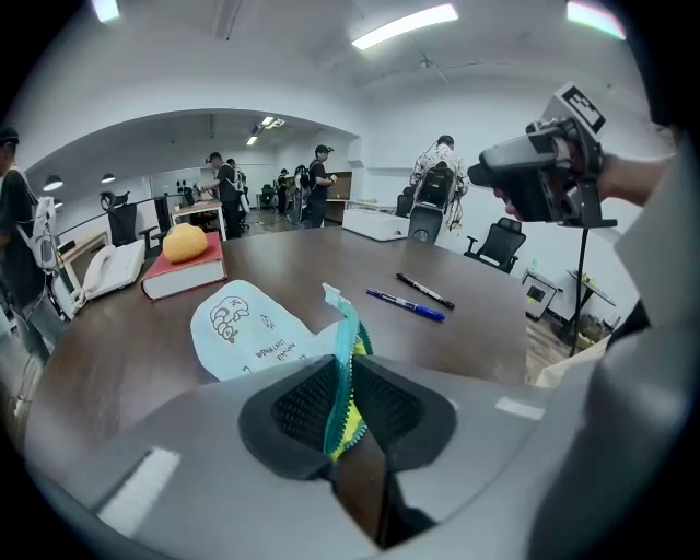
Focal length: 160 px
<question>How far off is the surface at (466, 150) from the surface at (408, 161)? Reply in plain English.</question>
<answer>Approximately 0.98 m.</answer>
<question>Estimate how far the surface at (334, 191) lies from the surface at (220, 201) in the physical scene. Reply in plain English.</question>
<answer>Around 2.59 m, point to point.</answer>
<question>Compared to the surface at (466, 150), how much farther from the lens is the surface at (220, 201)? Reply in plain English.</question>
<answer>0.60 m behind.</answer>
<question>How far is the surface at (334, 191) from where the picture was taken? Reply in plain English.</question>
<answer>Roughly 3.88 m.</answer>
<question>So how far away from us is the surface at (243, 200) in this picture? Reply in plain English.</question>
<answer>About 2.71 m from the camera.</answer>
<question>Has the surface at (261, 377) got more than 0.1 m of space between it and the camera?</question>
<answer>no</answer>
